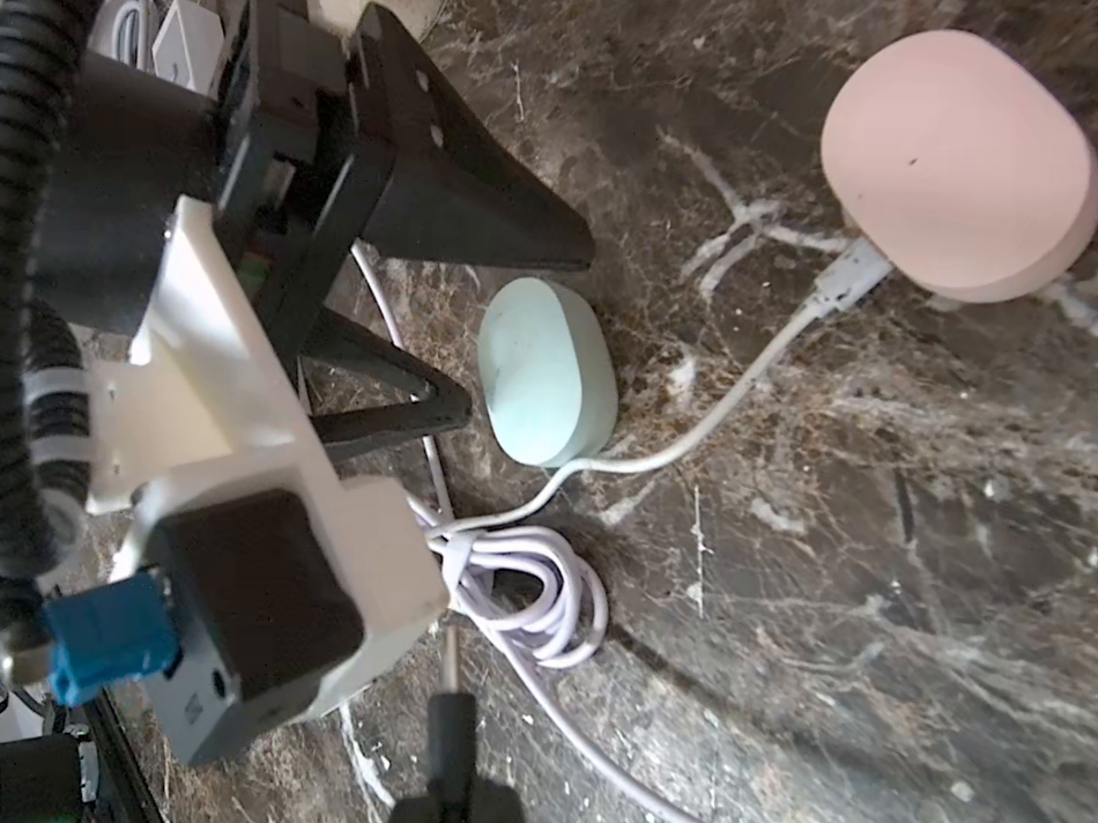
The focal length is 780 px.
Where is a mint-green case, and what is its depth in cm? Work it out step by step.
Pixel: (548, 372)
Edge pixels: (481, 388), (609, 353)
Apparent span = √((609 − 481)² + (388 − 353)²) = 133 px
True span ≈ 4.4 cm
Depth = focal length × true span / apparent span = 780 × 4.4 / 133 = 25.8 cm
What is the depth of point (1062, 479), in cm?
16.6
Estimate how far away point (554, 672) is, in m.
0.261
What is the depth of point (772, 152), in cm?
22.3
